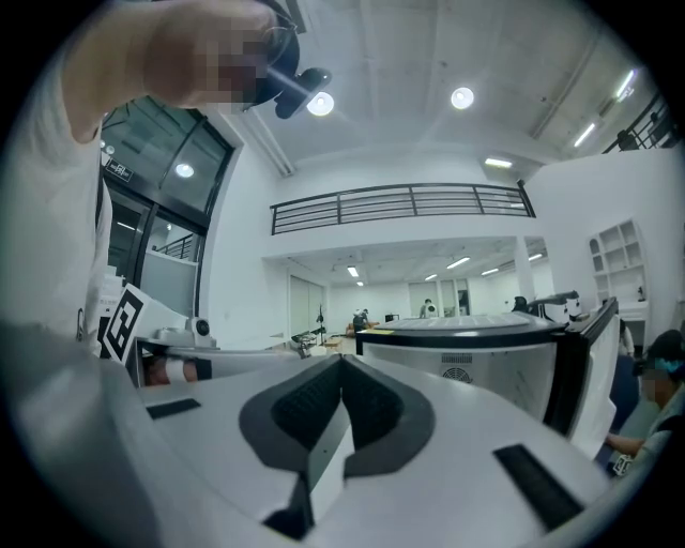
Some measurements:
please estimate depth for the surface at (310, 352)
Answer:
around 4.04 m
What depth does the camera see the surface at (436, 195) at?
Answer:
around 2.97 m
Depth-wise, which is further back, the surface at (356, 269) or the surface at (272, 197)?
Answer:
the surface at (356, 269)
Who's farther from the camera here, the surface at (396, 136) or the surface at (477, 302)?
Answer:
the surface at (477, 302)
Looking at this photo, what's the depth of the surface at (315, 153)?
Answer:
around 3.43 m
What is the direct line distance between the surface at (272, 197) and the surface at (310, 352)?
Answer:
around 4.13 m
